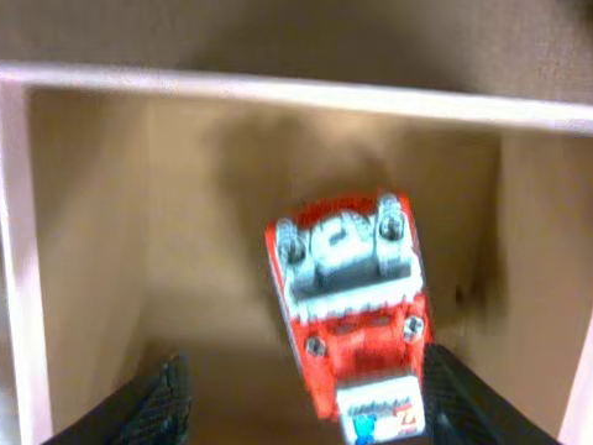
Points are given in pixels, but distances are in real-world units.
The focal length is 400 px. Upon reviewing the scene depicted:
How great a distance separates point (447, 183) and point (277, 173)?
90 mm

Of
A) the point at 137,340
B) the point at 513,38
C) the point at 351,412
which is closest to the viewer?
the point at 351,412

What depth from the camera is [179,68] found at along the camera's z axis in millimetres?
205

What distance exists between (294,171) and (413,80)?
0.075 meters

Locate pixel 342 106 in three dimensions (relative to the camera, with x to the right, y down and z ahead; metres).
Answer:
(0.024, -0.059, 0.204)

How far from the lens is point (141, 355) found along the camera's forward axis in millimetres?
240

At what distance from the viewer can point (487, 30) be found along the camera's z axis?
194 millimetres

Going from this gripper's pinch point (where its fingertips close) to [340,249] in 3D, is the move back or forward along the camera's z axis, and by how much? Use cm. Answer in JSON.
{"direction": "forward", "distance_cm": 6.5}

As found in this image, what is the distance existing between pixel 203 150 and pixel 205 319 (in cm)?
9.7

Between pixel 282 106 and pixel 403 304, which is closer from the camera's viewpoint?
pixel 403 304

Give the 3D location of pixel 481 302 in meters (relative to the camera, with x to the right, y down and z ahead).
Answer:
(0.104, 0.045, 0.225)

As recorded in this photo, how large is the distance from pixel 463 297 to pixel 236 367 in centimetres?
13.8

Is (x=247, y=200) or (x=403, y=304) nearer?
(x=403, y=304)

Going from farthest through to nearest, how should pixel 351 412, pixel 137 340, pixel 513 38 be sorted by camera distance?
pixel 137 340 > pixel 513 38 > pixel 351 412

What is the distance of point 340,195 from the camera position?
215 millimetres

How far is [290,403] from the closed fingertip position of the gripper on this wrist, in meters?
0.168

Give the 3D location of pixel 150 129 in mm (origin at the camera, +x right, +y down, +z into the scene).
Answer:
(-78, -49, 211)

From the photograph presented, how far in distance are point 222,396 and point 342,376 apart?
0.383 ft

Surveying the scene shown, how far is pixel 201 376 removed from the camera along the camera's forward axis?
0.243 metres

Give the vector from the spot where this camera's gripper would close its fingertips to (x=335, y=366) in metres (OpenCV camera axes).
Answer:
(0.016, 0.023, 0.065)

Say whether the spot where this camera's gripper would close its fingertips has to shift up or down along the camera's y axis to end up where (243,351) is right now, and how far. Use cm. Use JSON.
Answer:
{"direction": "down", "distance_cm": 4.2}

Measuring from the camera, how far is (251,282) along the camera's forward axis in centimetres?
22.8

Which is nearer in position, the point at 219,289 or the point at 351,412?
the point at 351,412

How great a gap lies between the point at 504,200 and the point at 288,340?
14.2cm

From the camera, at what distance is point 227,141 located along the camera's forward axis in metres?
0.210

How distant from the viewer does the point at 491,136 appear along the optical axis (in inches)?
8.06

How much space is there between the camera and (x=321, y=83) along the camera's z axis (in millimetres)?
203
